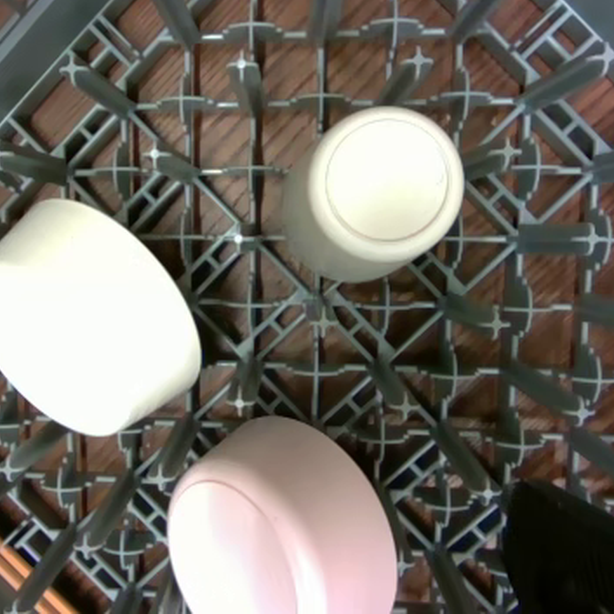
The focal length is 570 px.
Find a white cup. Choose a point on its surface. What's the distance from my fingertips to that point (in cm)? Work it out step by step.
Where the fingertips would meet: pixel (233, 506), depth ≈ 9.5 cm
White cup: pixel (84, 320), depth ≈ 23.2 cm
Forward = object depth - fingertip depth = 23.2 - 9.5 = 13.7 cm
Right of the fingertips ≈ -6.2 cm
Down from the fingertips ≈ -2.6 cm
Straight-line distance = √(forward² + right² + down²) = √(13.7² + (-6.2)² + (-2.6)²) = 15.3 cm
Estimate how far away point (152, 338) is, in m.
0.244
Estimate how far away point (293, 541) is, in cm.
23.4
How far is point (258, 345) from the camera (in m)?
0.343
